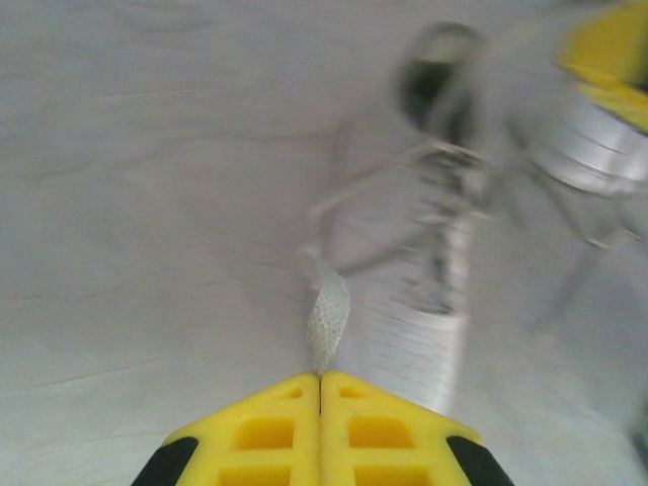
### Compare the spot at [595, 412] with the spot at [47, 38]: which one is closer to the camera?
spot at [47, 38]

### Camera-to-spot at [234, 236] range, in inches?
11.6

### From where the camera sits, does the spot at [597, 19] lie nearer than the spot at [304, 184]?
yes

### What's the straight distance from the spot at [597, 19] over to the spot at [47, 38], in inches?
13.8

